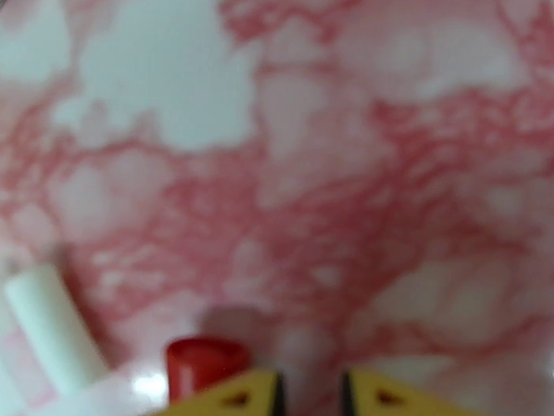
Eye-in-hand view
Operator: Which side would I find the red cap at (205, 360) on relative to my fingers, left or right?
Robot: left
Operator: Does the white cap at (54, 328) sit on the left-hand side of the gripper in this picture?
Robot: yes
